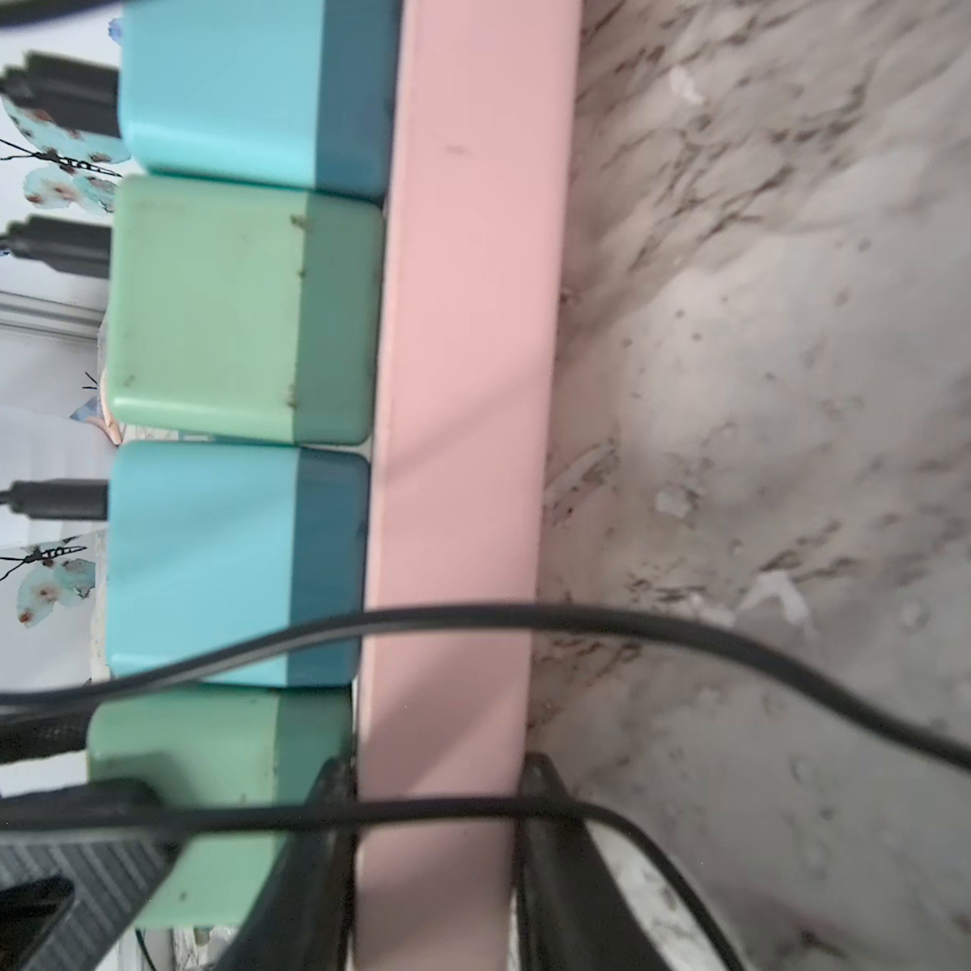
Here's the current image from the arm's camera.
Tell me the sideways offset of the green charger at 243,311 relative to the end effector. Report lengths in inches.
Approximately 1.1 in to the left.
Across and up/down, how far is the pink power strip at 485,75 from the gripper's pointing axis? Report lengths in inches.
Go 0.3 in to the right and 4.0 in up.
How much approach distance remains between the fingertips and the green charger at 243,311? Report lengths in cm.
Still 2.0 cm.
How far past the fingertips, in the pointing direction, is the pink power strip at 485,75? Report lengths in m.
I'd say 0.025 m.
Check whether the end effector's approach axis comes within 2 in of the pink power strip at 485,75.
No
